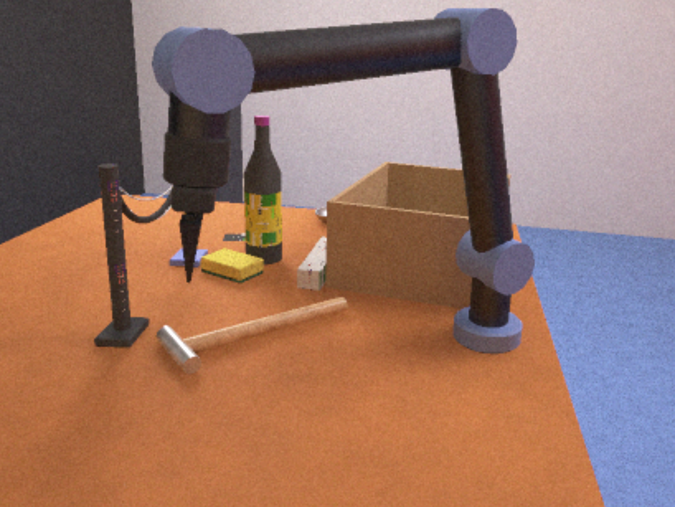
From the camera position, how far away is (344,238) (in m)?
1.15

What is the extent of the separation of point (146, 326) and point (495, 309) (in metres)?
0.56

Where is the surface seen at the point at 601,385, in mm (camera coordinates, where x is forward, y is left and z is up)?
(2234, -967, -484)

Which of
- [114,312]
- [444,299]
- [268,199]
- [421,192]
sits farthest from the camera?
[421,192]

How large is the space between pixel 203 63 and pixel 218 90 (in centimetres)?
2.9

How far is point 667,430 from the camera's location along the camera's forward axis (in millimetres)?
1986

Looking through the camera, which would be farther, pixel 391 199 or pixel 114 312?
pixel 391 199

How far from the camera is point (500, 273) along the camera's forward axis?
910mm

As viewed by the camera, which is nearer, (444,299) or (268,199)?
(444,299)

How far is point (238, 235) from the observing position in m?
1.47

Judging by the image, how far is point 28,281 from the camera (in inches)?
47.10

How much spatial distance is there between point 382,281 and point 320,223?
460 millimetres

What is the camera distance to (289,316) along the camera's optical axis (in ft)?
3.36

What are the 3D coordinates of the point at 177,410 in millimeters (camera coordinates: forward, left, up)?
(816, 203, -199)

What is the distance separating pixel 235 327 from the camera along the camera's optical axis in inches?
38.46

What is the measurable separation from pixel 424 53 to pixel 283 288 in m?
0.58

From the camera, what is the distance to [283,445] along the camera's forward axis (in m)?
0.75
